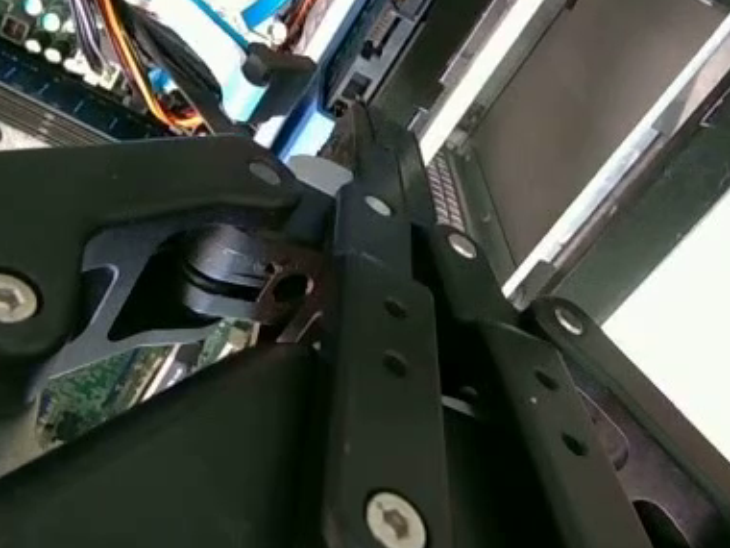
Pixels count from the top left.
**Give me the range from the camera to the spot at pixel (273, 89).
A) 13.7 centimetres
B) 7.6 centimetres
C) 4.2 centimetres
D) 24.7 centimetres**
A) 13.7 centimetres

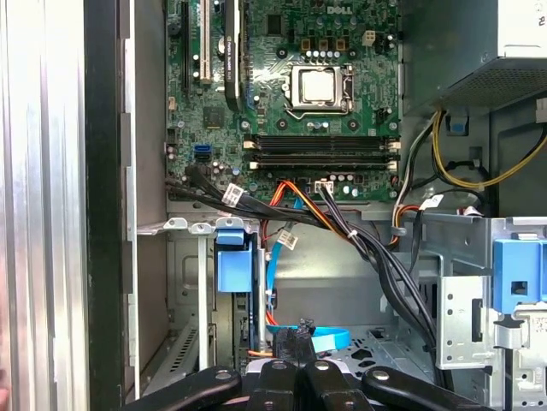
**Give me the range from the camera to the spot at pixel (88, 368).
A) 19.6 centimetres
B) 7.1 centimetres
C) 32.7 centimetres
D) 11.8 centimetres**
A) 19.6 centimetres

